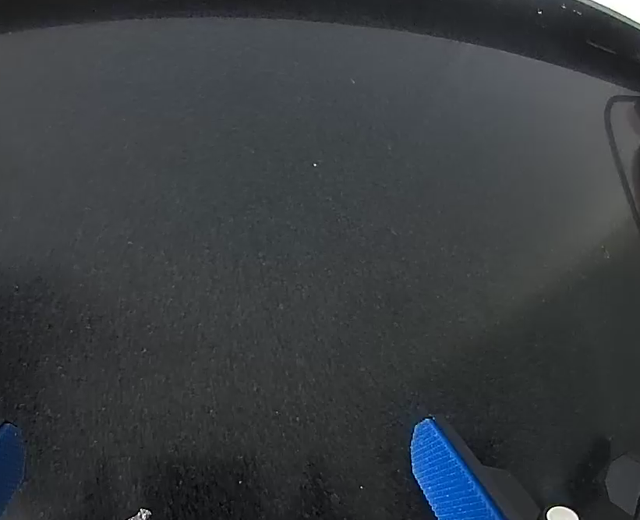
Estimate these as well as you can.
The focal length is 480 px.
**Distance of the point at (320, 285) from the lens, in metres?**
The point at (320, 285) sits about 0.200 m away.

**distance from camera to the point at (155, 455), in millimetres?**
Close to 153 mm.

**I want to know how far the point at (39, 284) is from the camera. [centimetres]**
The camera is 17.3 cm from the point at (39, 284).

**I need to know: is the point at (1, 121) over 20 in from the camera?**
no

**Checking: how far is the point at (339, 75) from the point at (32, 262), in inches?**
~7.7 in

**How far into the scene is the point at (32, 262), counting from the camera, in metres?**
About 0.176 m from the camera.

